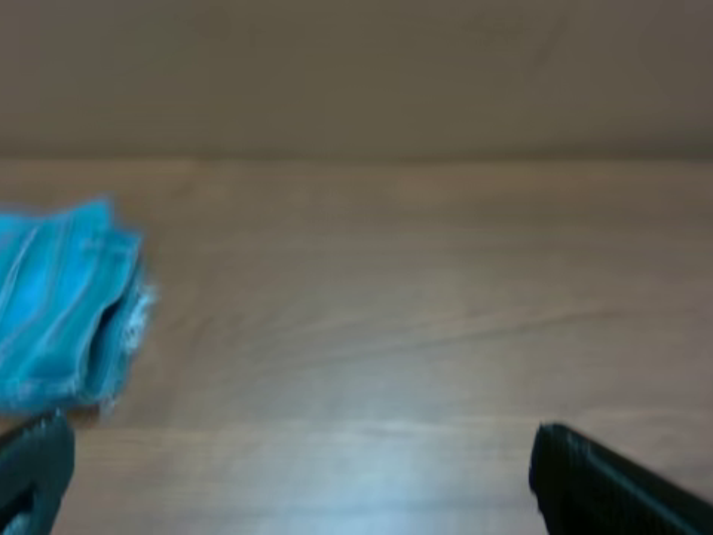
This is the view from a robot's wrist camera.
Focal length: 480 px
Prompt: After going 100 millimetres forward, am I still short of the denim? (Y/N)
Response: Y

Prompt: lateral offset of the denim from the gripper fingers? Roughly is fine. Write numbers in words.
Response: left by two hundred sixty-eight millimetres

